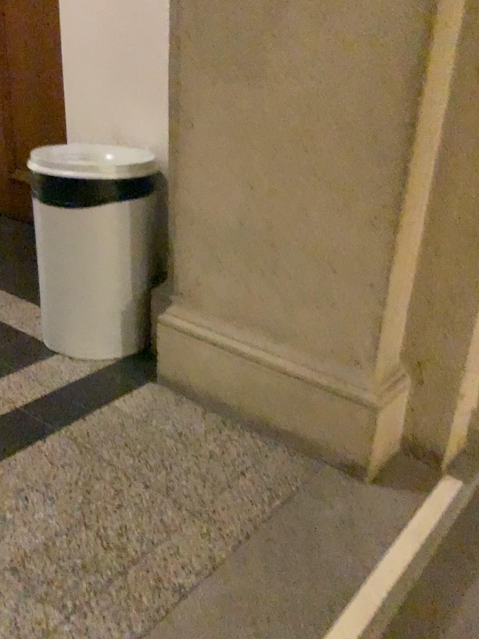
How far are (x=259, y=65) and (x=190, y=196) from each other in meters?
0.44

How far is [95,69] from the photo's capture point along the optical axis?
2.39 meters

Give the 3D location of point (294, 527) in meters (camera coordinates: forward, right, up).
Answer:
(1.57, 0.14, -0.53)

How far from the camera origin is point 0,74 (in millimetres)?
3590

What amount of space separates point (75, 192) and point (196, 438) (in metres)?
0.90

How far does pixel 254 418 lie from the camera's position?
1.92m

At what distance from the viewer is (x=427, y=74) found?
1343 millimetres

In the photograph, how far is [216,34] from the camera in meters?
1.62

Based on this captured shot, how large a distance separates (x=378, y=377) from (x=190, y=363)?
65 cm

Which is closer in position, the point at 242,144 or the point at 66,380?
the point at 242,144

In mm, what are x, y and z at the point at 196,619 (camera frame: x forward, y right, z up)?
(1305, -91, -633)

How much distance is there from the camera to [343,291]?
64.2 inches

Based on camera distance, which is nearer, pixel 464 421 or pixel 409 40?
pixel 409 40

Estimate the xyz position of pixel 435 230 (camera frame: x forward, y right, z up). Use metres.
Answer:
(1.58, 0.51, 0.23)

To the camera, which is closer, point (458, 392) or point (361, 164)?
point (361, 164)

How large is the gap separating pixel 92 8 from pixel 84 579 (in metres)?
2.00

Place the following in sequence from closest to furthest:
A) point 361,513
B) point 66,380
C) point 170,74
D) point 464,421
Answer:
point 361,513 < point 464,421 < point 170,74 < point 66,380

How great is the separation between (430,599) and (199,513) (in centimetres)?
63

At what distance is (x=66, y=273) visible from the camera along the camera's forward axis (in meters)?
2.14

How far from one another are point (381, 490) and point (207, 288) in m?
0.78

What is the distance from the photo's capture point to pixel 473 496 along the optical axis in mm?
1894

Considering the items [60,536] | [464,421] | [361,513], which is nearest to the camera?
[60,536]

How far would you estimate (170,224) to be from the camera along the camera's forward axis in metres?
2.09
